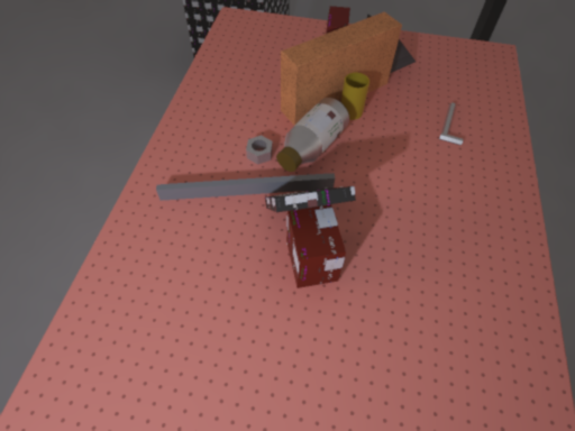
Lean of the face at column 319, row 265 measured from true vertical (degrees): 0
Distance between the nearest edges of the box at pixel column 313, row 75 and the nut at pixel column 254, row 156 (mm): 55
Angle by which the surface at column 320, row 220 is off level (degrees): 0
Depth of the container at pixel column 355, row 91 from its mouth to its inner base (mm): 49
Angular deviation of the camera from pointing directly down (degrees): 34
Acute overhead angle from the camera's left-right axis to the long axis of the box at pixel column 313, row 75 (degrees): 33
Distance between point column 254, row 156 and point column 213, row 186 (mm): 73
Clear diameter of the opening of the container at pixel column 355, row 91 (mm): 30
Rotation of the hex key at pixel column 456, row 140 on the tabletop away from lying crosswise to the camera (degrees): 68
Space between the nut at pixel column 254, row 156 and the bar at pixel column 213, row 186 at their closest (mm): 40
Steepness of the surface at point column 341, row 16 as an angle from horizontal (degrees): 0
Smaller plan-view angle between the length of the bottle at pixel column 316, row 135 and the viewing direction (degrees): 35
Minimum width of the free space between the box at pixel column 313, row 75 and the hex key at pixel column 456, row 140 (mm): 97
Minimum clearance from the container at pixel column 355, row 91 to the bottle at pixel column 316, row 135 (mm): 28
